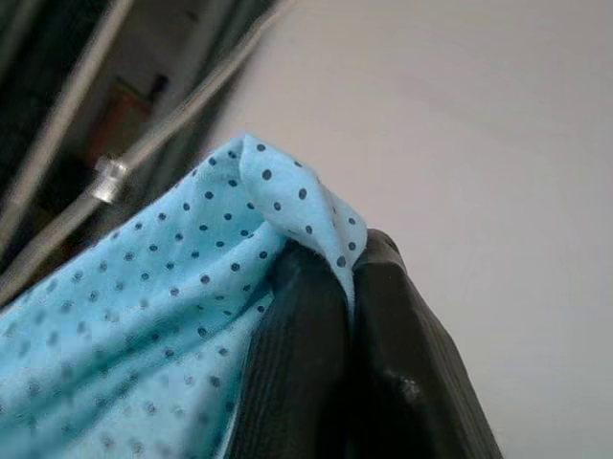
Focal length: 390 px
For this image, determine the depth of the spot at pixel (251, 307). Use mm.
87

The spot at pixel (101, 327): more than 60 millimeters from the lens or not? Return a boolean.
true

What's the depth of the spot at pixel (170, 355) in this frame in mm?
89

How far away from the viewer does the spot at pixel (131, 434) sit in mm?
82

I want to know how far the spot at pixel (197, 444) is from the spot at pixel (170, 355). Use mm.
21

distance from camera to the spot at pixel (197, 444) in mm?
78

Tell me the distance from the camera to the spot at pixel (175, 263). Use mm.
96

